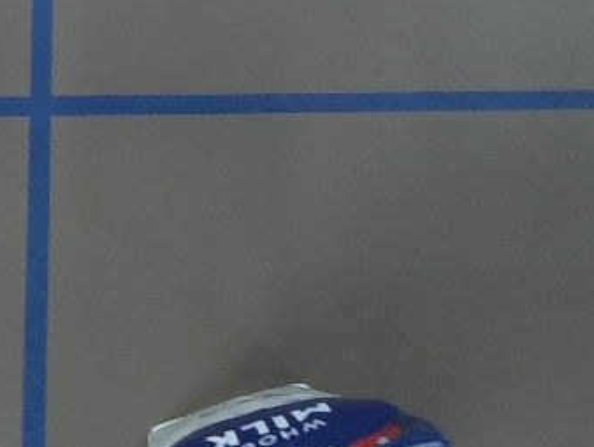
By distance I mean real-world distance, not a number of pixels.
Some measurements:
Question: how far is it point (489,60) to point (150,238)
Answer: 19.1cm

Question: how far is it point (366,18) to point (280,354)
Answer: 17.1cm

Question: how far is it point (9,175) to point (586,358)
Answer: 28.1cm

Question: How far is point (129,352) from where the picture was taken?
Answer: 36.3cm

Question: distance from camera to point (280,354)?
Answer: 37.4cm

Question: What's the depth to point (586,358)?
Answer: 39.9cm

Question: What's the distance to point (366,18) from the camera position?
Answer: 41.1cm

